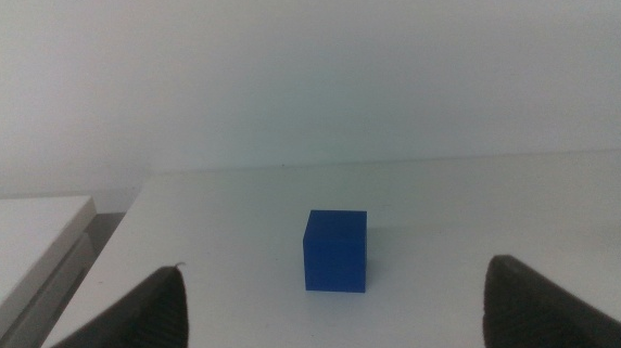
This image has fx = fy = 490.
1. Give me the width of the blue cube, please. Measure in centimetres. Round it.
5 cm.
